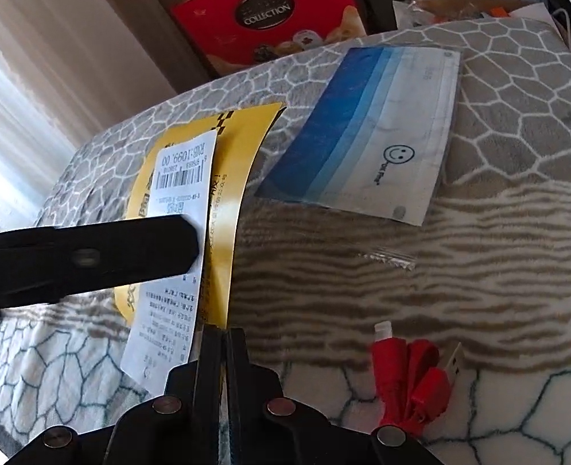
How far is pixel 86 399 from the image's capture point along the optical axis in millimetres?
164

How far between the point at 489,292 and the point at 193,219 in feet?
0.400

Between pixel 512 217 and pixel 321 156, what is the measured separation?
113 mm

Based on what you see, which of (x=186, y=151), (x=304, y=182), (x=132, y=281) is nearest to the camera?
(x=132, y=281)

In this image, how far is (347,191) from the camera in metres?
0.182

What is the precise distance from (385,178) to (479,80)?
0.388ft

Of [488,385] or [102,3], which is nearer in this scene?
[488,385]

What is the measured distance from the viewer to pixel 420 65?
21.5 centimetres

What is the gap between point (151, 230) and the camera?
0.101 meters

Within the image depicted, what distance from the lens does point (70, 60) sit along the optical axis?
1.522 ft

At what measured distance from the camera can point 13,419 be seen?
0.565 ft

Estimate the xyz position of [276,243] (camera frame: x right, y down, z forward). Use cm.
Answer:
(-0.4, 0.6, 18.5)

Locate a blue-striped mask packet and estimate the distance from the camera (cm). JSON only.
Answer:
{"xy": [366, 132], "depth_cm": 20.1}

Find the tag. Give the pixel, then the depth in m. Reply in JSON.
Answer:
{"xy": [171, 299], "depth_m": 0.130}

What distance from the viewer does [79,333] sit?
203 millimetres

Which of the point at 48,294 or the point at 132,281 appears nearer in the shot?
the point at 48,294

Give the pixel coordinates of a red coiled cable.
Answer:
[412,385]

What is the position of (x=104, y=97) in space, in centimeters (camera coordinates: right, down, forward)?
(-31.2, -24.6, 53.5)

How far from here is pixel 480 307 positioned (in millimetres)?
125

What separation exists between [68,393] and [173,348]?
0.377 feet
